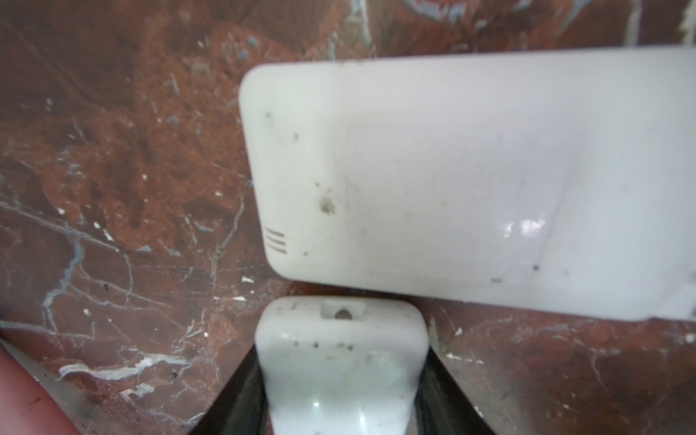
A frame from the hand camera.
For the fingers to point right at the white remote control @ (x=341, y=339), the wrist-cam view says move up.
The side offset from the fingertips to the white remote control @ (x=341, y=339) works out to 0.1 centimeters to the left.
